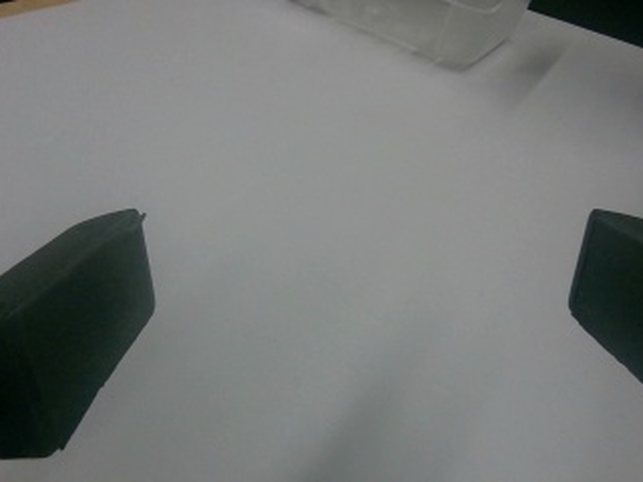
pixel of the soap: not in frame
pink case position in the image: not visible
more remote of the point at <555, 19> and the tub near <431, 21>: the point at <555, 19>
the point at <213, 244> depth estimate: 0.220 m
